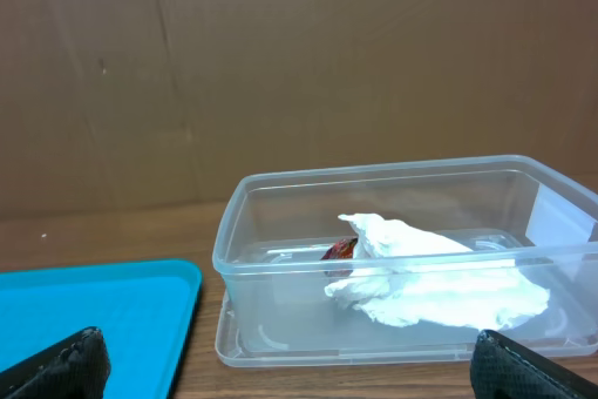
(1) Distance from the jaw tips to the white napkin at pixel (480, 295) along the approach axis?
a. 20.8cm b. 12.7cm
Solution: a
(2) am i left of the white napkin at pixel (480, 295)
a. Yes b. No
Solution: a
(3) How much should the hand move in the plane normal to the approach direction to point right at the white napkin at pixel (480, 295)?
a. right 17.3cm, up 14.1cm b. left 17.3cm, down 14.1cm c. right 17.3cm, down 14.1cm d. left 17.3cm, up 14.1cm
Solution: c
